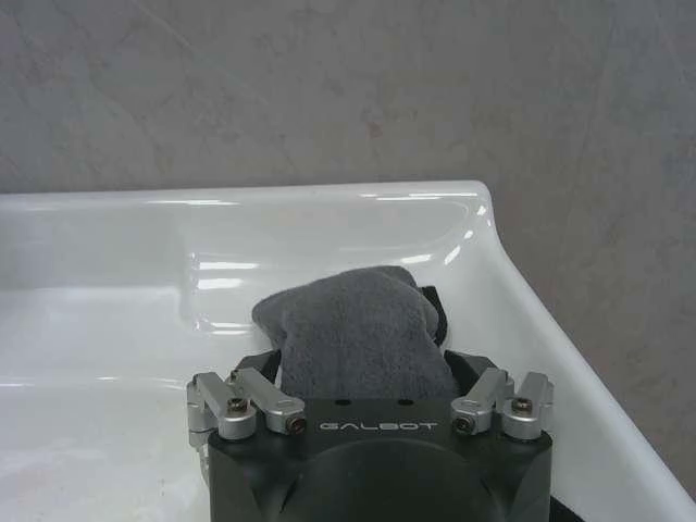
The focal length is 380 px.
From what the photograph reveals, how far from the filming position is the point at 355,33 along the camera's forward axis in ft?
0.816

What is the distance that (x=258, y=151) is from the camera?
0.284m

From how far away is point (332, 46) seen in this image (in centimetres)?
25.2

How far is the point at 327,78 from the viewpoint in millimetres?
262

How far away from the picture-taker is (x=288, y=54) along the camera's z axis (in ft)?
0.830

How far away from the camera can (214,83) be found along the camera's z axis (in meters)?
0.259

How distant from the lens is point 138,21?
0.237 meters

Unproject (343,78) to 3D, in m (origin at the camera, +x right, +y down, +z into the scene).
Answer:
(-0.003, -0.118, 0.263)

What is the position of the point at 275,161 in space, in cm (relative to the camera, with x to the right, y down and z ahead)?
(-5.4, -6.5, 28.7)

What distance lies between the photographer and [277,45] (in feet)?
0.819

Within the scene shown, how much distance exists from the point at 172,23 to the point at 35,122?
4.98 inches
